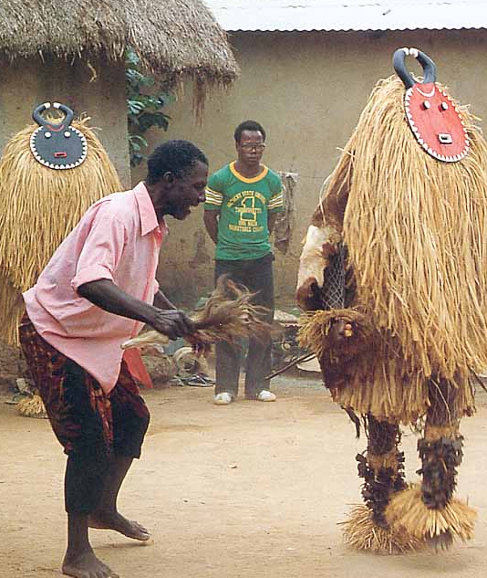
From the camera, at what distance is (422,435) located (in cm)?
410

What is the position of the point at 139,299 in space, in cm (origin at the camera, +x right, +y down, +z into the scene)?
(-34, 4, 365)

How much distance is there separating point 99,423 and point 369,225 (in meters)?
1.16

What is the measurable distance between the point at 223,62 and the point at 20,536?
470 cm

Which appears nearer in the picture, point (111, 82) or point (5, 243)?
point (5, 243)

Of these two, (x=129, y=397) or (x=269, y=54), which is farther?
(x=269, y=54)

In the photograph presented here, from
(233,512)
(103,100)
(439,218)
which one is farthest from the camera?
(103,100)

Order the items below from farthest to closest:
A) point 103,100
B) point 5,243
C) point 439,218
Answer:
point 103,100
point 5,243
point 439,218

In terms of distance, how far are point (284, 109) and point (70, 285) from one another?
22.5ft

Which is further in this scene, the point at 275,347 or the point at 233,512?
the point at 275,347

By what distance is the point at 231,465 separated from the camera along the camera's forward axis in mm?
5715

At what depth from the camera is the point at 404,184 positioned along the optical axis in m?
3.75

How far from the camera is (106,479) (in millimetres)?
3949

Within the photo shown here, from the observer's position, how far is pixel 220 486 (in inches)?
208

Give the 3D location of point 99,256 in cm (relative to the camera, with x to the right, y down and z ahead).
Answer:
(-46, -11, 355)

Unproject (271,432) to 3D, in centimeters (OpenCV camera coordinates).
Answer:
(17, 85, 654)

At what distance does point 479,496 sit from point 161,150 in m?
2.33

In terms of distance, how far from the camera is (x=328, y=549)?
4.22 metres

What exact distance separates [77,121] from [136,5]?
4.41 feet

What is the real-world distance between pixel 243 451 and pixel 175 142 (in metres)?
2.62

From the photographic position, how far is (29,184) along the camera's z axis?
6.57 m

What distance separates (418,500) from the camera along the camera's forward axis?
3.98 m

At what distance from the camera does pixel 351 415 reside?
13.6 ft
